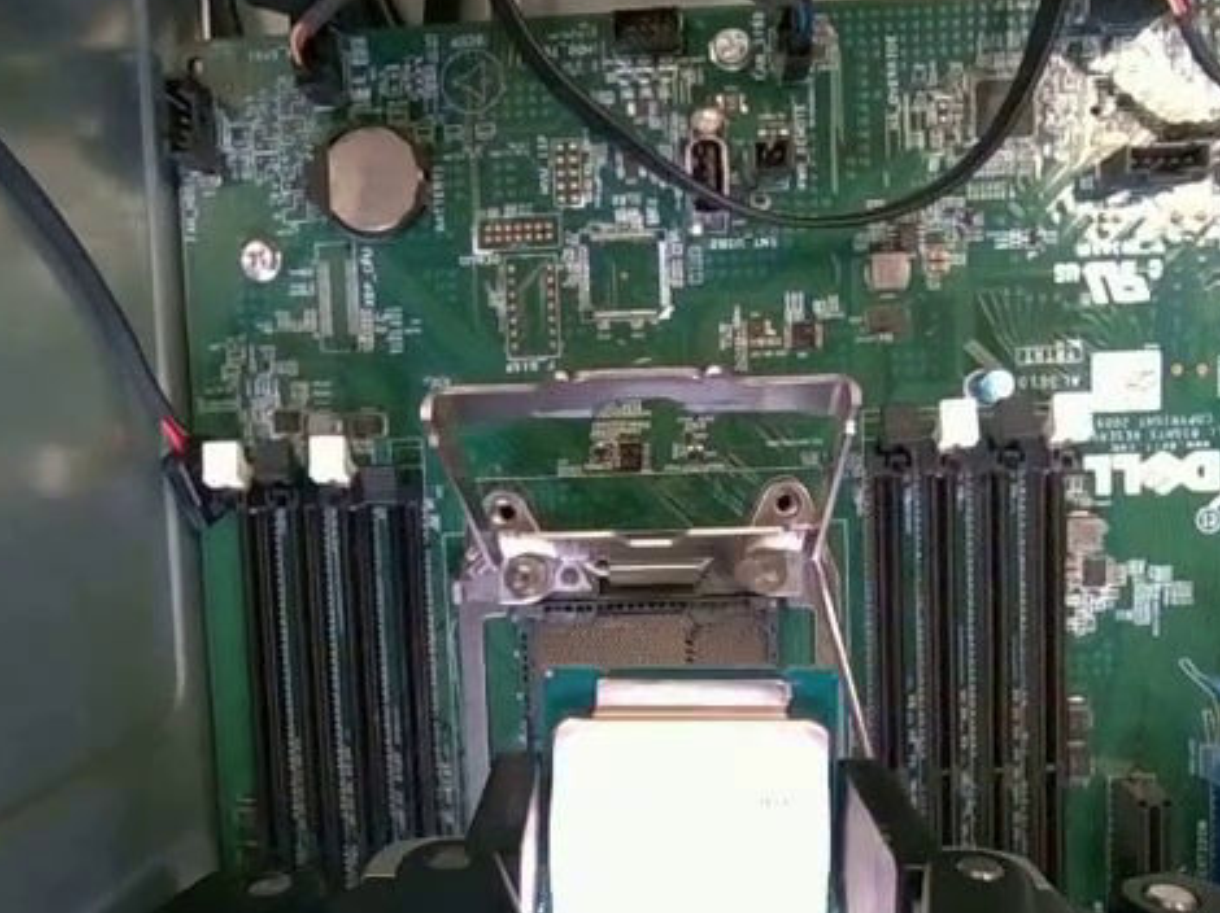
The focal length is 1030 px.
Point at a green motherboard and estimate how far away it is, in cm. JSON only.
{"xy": [613, 265], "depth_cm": 20.2}
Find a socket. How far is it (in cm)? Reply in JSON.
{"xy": [650, 634], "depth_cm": 20.1}
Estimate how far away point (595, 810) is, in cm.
14.0
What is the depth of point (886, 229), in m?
0.198
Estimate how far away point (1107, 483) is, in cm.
20.0
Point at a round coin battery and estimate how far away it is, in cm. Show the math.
Pixel: (369, 182)
Edges: (307, 180), (427, 180)
Size in the image = 427 - 307 = 120 px
Real size ~ 2.4 cm
Depth = focal length * real size / size in the image = 1030 * 2.4 / 120 = 20.6 cm
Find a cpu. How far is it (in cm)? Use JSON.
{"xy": [691, 849], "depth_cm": 13.9}
